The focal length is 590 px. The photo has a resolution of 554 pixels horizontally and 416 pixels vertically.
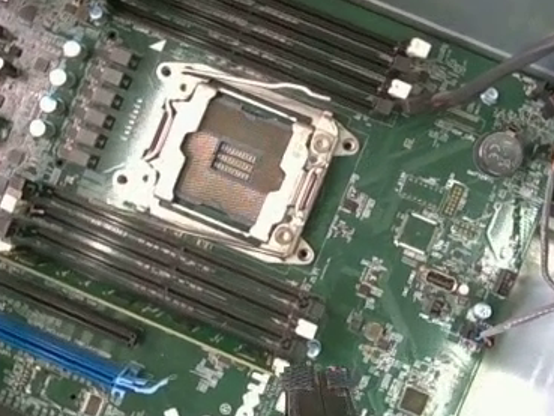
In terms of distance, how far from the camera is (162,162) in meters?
0.28

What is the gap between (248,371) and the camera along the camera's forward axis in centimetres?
28.3

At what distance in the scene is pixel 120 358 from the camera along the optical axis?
0.938 feet

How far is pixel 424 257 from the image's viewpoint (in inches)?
10.95

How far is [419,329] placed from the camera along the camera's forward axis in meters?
0.28

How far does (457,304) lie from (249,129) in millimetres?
128

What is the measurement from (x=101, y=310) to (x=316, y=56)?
0.522 feet

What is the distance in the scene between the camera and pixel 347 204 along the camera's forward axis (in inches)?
11.01

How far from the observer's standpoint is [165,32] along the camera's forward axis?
284 millimetres

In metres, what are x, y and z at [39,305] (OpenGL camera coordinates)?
(-0.114, -0.047, -0.284)

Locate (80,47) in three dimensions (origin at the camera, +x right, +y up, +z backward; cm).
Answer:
(-9.4, 7.7, -28.3)

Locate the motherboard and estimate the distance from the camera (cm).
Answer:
[260,189], 28.0 cm

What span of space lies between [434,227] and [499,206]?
3.2cm

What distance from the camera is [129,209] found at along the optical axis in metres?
0.28

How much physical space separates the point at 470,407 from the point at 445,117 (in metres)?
0.14
